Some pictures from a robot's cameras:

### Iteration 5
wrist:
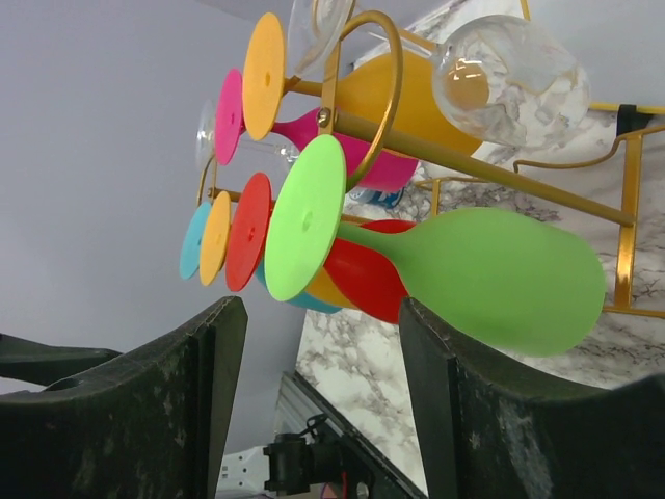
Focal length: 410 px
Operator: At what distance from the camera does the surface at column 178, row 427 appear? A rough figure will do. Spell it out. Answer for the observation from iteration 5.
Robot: Three inches.
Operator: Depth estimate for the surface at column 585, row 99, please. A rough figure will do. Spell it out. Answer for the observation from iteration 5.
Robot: Ten inches.

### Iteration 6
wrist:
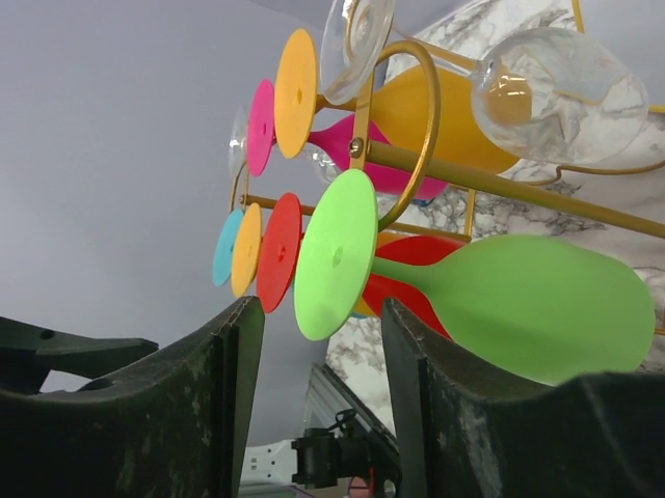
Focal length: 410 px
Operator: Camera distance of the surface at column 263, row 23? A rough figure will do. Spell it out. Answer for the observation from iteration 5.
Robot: Ten inches.

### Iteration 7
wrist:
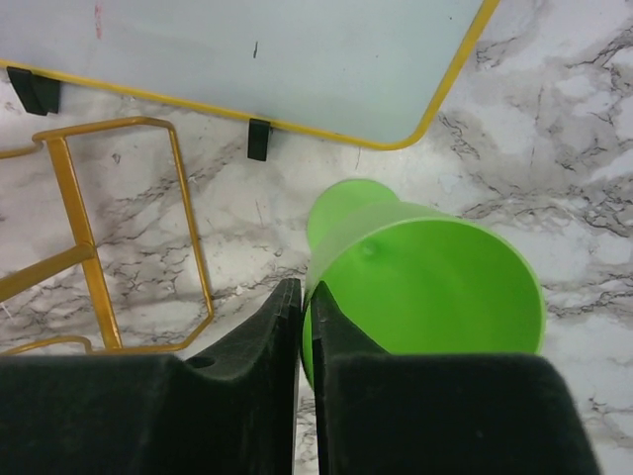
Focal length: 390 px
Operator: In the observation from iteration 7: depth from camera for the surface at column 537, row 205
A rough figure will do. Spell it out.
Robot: Eleven inches.
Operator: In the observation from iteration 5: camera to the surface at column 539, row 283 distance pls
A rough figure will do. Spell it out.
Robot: Eight inches.
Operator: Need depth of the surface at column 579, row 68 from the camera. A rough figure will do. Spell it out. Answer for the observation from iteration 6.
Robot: Eight inches.
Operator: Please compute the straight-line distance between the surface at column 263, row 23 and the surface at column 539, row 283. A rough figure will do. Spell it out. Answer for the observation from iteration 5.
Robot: Nine inches.
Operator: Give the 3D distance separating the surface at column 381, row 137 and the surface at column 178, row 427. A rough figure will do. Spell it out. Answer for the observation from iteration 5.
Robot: Five inches.
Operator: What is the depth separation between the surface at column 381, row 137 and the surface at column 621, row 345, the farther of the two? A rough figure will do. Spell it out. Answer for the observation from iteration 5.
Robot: Eight inches.
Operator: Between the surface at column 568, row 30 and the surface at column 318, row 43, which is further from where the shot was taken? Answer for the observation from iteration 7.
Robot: The surface at column 568, row 30.
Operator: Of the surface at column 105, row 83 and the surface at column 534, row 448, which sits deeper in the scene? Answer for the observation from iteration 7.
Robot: The surface at column 105, row 83.
